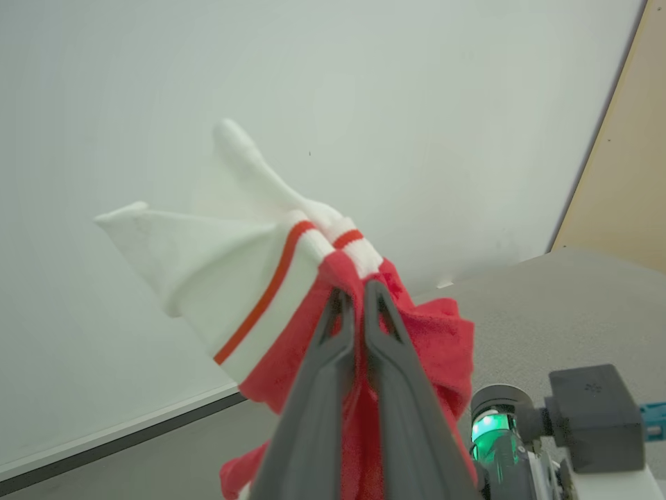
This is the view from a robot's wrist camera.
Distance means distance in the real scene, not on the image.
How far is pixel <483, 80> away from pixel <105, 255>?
About 94.7cm
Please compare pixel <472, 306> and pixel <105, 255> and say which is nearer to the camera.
Pixel <105, 255>
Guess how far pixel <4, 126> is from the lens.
About 43.3cm
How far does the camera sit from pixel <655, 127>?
About 103.0cm
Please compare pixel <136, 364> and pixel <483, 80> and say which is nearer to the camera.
Pixel <136, 364>
